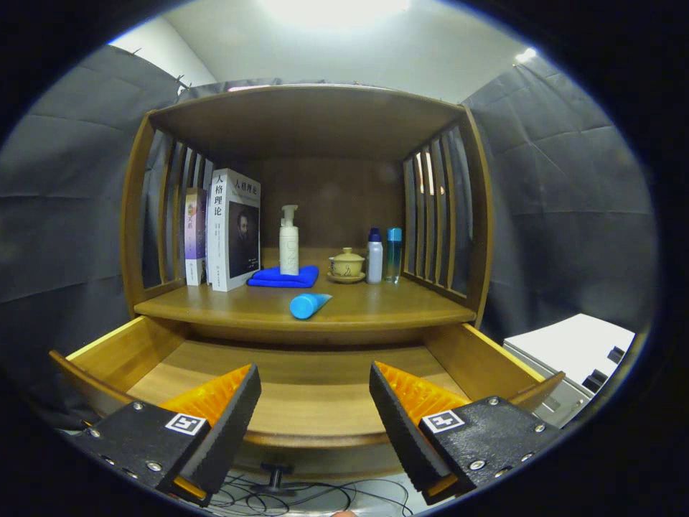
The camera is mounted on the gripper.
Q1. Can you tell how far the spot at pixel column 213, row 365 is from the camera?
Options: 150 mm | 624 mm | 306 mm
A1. 306 mm

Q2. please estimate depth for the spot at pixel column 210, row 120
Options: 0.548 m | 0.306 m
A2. 0.306 m

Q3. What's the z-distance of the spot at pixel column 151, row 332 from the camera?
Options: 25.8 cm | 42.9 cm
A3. 25.8 cm

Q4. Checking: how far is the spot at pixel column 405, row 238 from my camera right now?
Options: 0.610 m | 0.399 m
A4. 0.610 m

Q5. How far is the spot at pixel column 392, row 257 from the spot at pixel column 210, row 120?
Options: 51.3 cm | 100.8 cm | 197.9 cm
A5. 51.3 cm

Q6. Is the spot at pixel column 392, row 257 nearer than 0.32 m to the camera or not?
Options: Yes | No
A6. No

